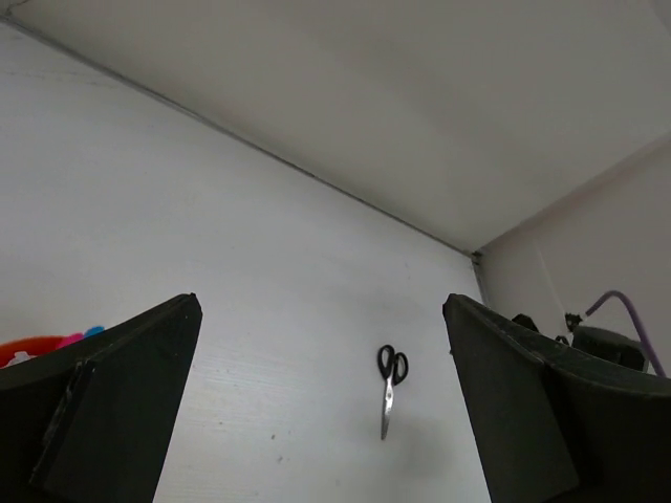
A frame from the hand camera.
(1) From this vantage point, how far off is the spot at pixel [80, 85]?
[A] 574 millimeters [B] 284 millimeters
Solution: A
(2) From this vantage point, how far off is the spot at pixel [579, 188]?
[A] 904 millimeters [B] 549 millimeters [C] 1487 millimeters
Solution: A
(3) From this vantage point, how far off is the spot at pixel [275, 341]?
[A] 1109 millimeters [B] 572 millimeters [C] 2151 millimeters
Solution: B
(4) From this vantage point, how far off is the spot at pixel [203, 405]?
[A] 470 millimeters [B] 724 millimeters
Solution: A
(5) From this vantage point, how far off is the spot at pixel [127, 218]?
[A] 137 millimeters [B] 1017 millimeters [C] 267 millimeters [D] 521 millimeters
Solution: D
